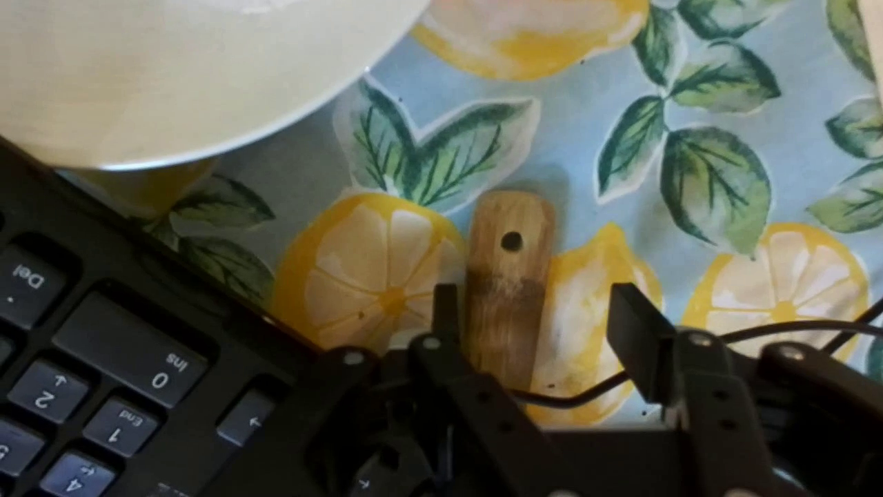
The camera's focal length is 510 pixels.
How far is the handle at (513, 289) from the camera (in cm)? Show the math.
Real size ≈ 2.6 cm
Edges: (466, 283), (544, 293)
Size in the image = √((544 − 466)² + (293 − 283)²) = 79 px
Depth = focal length × real size / size in the image = 510 × 2.6 / 79 = 16.8 cm
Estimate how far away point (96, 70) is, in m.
0.128
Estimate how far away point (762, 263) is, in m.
0.182
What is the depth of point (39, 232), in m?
0.116
